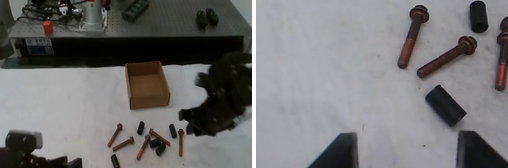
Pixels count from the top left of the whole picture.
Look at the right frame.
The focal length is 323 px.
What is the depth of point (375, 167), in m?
0.23
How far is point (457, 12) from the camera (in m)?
0.36
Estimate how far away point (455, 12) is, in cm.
35.4
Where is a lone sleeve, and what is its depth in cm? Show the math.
Location: (445, 104)
Edges: (430, 91), (459, 120)
Span in the image = sqrt((459 - 430)^2 + (120 - 91)^2) = 41 px
Real span ≈ 3.3 cm
Depth = focal length * real span / span in the image = 323 * 3.3 / 41 = 26.0 cm
